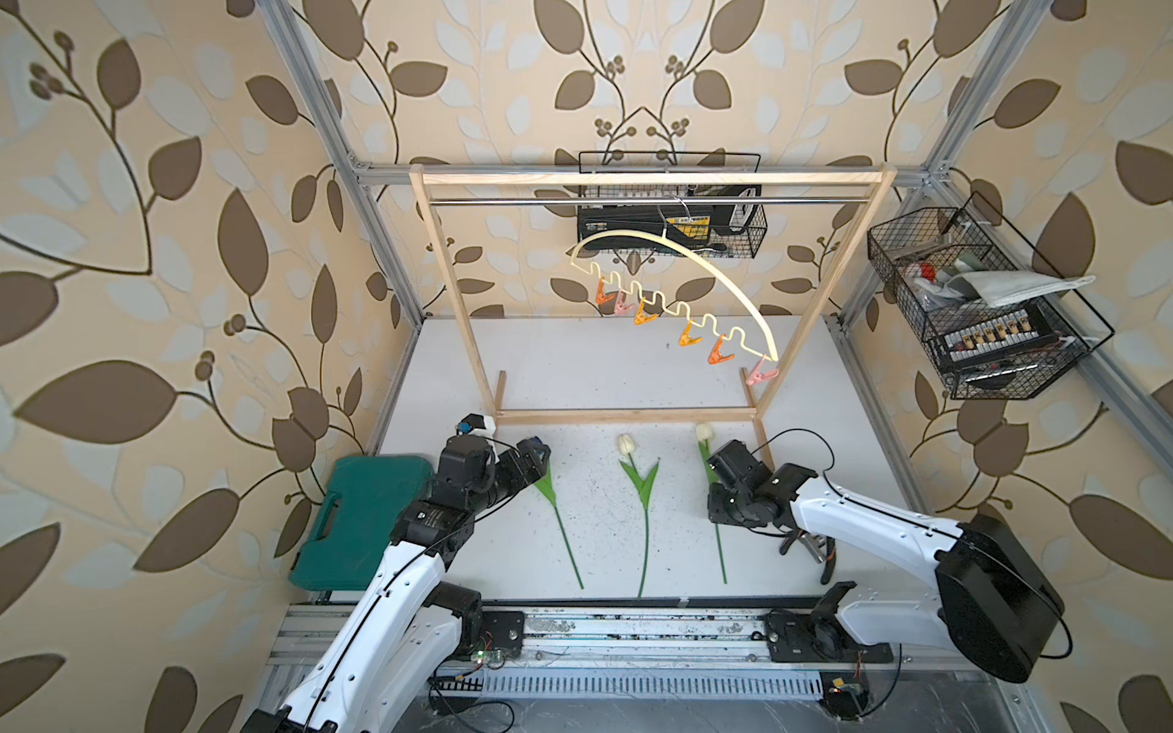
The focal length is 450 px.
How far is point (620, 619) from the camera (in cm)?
78.4
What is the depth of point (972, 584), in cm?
41.5
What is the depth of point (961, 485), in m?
0.866
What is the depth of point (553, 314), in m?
1.255
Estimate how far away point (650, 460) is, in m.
0.966
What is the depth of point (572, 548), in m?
0.851
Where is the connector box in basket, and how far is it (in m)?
(961, 344), 0.711 m
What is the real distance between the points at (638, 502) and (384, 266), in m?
0.824
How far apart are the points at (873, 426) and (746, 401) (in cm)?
28.7
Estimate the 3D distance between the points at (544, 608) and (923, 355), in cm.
77.6
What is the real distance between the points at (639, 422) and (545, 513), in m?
0.284
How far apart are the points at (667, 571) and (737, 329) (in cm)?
47.1
